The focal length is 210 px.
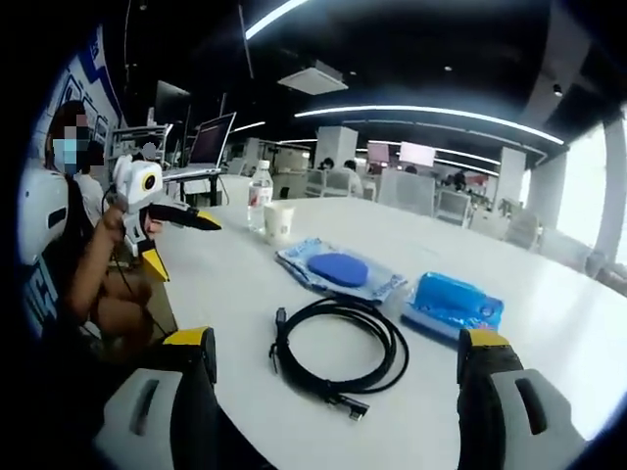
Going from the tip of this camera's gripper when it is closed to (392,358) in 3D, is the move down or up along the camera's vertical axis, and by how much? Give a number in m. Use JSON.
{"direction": "down", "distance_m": 0.059}

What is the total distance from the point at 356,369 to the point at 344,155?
548.5 centimetres

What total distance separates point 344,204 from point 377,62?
9.404 feet

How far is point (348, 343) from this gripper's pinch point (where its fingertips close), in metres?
0.10

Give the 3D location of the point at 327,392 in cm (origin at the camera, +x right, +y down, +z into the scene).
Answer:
(-0.5, 12.0, 13.0)

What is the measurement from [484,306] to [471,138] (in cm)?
594.7

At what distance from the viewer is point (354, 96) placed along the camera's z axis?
3.75m

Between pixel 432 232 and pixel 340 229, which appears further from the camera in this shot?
pixel 432 232

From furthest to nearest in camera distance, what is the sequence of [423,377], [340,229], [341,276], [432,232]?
[432,232]
[340,229]
[341,276]
[423,377]

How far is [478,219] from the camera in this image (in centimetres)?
260.4

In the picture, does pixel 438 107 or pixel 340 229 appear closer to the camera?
pixel 340 229

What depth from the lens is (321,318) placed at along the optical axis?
23.9 cm

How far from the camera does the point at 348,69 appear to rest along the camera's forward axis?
8.644 feet

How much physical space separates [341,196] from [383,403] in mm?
3158

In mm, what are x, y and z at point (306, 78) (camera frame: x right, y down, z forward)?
(-486, -2721, 2749)

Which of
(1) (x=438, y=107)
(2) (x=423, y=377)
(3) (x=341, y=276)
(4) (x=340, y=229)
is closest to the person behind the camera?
(2) (x=423, y=377)

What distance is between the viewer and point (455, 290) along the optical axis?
0.23 metres

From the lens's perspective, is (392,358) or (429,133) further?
(429,133)

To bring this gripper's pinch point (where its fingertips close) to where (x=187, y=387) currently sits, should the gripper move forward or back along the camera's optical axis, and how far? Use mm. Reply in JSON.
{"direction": "back", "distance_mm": 83}

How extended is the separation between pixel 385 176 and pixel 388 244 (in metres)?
1.18

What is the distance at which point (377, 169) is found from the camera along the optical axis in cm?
381.3

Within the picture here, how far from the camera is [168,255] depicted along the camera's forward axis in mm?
309

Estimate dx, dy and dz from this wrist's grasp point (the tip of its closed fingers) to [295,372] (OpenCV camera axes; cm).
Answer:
(-4.5, 5.9, 2.0)

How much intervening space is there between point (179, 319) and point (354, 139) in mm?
5779

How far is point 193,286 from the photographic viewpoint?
24.6 cm

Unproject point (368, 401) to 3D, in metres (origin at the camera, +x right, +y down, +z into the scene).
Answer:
(0.029, 0.138, 0.134)

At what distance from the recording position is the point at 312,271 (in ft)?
1.09
